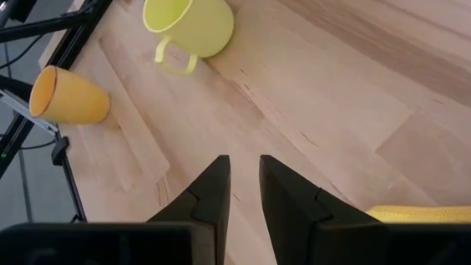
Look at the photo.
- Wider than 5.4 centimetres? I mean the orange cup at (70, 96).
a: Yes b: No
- a
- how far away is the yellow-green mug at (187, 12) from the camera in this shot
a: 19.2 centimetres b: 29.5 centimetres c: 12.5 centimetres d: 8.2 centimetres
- b
